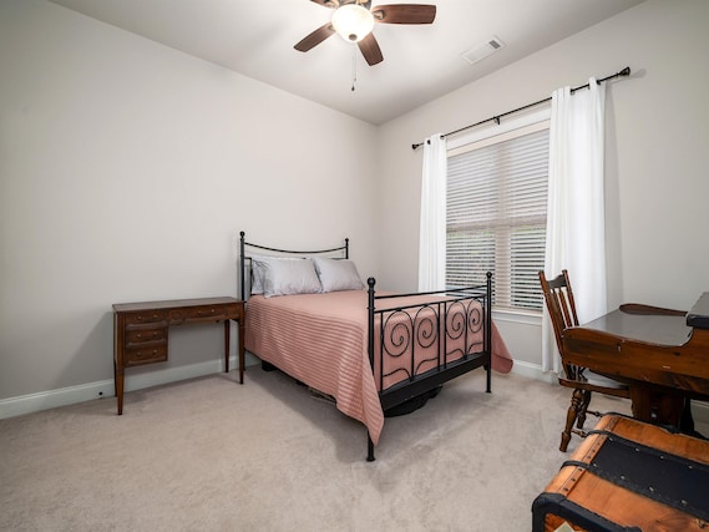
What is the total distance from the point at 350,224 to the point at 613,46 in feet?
9.88

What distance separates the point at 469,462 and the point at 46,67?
3.90 metres

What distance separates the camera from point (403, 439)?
195 cm

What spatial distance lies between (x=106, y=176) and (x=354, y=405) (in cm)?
266

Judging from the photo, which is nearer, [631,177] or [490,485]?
[490,485]

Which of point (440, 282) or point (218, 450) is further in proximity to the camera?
point (440, 282)

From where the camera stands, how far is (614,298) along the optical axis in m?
2.42

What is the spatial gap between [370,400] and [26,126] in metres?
3.06

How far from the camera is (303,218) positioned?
12.6 ft

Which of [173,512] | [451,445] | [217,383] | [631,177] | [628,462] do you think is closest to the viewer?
[628,462]

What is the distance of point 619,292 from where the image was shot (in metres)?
2.40

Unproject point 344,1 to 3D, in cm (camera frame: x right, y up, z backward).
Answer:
(-5, 163, -200)

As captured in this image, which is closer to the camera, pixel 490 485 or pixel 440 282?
pixel 490 485

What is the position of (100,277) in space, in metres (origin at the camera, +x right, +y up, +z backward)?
(-2.01, -0.09, -2.69)

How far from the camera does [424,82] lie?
339cm

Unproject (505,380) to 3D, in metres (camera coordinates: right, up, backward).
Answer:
(1.37, -1.04, -2.85)

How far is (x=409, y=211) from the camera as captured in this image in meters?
4.13

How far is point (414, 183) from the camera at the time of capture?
4.06 metres

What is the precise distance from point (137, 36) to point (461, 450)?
4.01 meters

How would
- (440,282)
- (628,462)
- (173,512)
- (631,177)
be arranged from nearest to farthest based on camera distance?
(628,462) → (173,512) → (631,177) → (440,282)

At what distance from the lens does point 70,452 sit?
74.6 inches

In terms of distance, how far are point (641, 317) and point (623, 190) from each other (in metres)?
1.07

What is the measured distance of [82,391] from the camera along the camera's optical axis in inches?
103
